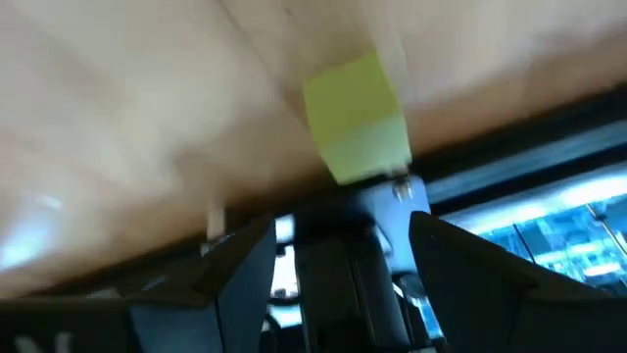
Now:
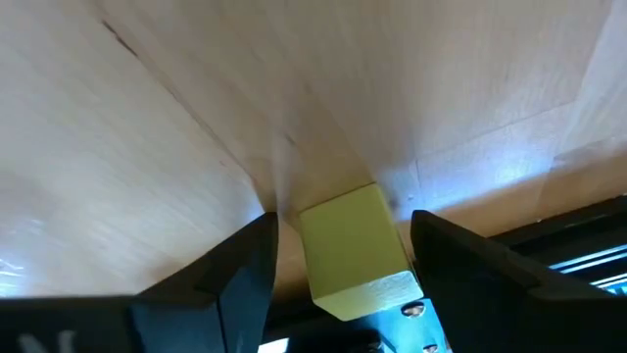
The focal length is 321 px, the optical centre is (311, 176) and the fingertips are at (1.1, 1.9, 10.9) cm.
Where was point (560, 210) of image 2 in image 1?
[546, 103]
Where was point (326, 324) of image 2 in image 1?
[324, 207]
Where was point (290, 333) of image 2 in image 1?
[294, 211]
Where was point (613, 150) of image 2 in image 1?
[592, 32]
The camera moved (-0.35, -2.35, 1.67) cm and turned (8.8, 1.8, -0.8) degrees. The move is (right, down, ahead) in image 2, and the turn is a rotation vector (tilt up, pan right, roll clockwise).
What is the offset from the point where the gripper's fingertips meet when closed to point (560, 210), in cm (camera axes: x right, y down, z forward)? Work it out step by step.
In image 1: (546, 103)
Lens distortion: small
With the camera's turn undone = (546, 103) rotated by (-8.8, -1.8, 0.8) degrees = (527, 158)
Disparity in y = 158 - 210 = -52 px
Pixels from centre = 158 - 176 = -18 px
Depth = (focal length × move down - pixels from centre × move ahead) / disparity = (321 × (-2.35) - (-18) × 1.67) / (-52) = (-754.35 - (-30.06)) / (-52) = -724.29 / (-52) = 13.9 cm
Right of the camera ≈ 11.0 cm
Down from the camera ≈ 1.5 cm
From the fingertips = (right, down, depth) - fingertips = (11.0, 1.5, 13.9) - (1.1, 1.9, 10.9) = (9.9, -0.4, 3.0) cm
Between the fingers? no
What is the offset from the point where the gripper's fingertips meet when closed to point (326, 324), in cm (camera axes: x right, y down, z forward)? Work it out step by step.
In image 1: (324, 207)
Lens distortion: small
With the camera's turn undone = (324, 207) rotated by (-8.8, -1.8, 0.8) degrees = (313, 258)
Disparity in y = 258 - 324 = -66 px
Pixels from centre = 258 - 176 = 82 px
Depth = (focal length × move down - pixels from centre × move ahead) / disparity = (321 × (-2.35) - 82 × 1.67) / (-66) = (-754.35 - 136.94) / (-66) = -891.29 / (-66) = 13.5 cm
Right of the camera = (x - centre x) × depth / focal length = (326 - 311) × 13.5 / 321 = 0.6 cm
Down from the camera = (y - centre y) × depth / focal length = (324 - 176) × 13.5 / 321 = 6.2 cm
From the fingertips = (right, down, depth) - fingertips = (0.6, 6.2, 13.5) - (1.1, 1.9, 10.9) = (-0.5, 4.3, 2.6) cm
Between the fingers? no
